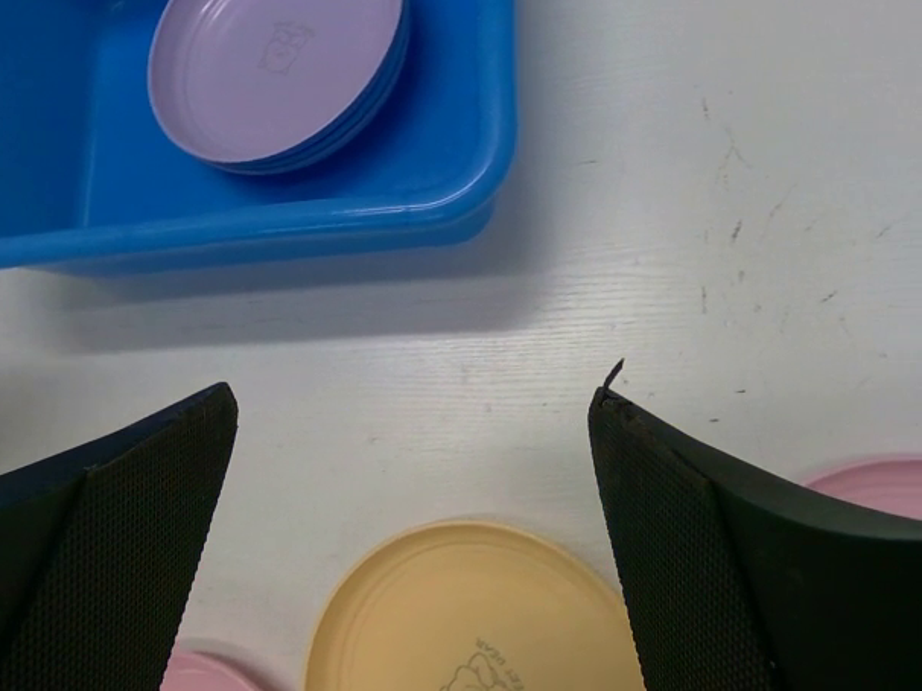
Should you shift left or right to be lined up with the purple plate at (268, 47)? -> Left.
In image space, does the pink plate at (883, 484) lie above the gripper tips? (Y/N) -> N.
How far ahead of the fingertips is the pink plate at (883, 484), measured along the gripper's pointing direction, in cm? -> Approximately 4.9 cm.
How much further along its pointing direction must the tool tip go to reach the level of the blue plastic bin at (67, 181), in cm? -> Approximately 30.6 cm.
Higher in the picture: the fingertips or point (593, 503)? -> The fingertips.
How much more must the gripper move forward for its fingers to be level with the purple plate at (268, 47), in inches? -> Approximately 14.2 in.
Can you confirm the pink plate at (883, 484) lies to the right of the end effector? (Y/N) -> Y.
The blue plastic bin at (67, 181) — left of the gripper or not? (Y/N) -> Y.
